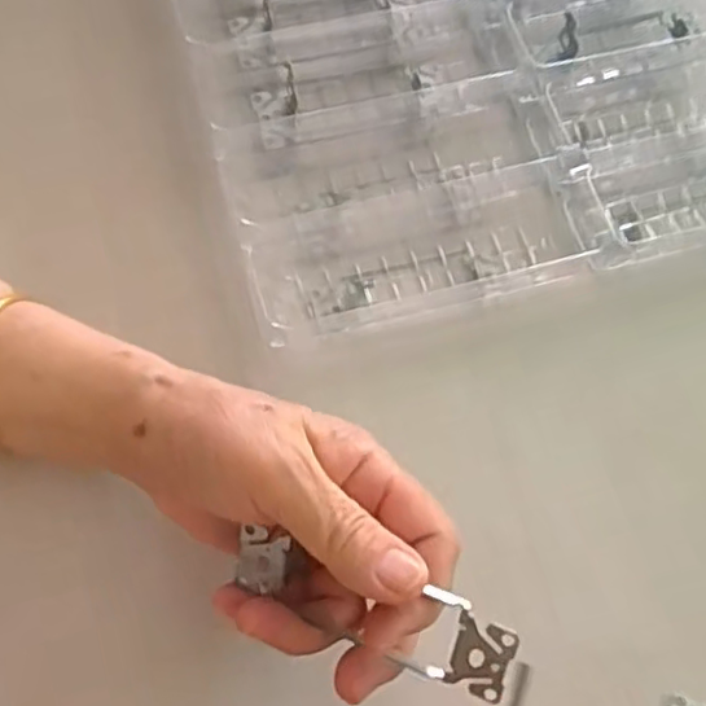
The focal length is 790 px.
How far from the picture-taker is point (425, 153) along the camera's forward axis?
0.41m

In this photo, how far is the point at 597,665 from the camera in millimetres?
370

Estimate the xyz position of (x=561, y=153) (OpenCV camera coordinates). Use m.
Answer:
(0.106, -0.104, 0.420)

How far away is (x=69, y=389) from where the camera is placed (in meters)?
0.31

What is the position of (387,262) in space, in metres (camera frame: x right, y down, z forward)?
(0.016, -0.047, 0.406)

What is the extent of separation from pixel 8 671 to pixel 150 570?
0.244ft

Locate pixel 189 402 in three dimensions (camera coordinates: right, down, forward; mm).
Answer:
(-64, 19, 302)

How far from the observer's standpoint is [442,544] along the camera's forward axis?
29.2 centimetres

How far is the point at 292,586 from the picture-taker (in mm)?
323

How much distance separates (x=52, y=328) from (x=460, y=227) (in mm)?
204

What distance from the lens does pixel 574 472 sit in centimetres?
40.3

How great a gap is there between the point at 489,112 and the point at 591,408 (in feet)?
0.53

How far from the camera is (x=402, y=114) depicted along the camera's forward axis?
0.41 m

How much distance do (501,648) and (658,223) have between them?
0.804ft

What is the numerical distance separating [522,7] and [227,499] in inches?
12.49

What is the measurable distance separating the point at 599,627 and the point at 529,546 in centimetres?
4.5

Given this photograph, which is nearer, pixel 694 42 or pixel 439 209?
pixel 439 209

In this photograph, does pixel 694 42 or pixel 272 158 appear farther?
pixel 694 42

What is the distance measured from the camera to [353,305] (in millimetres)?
411

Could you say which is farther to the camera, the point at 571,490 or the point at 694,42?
the point at 694,42

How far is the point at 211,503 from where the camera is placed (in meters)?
0.30
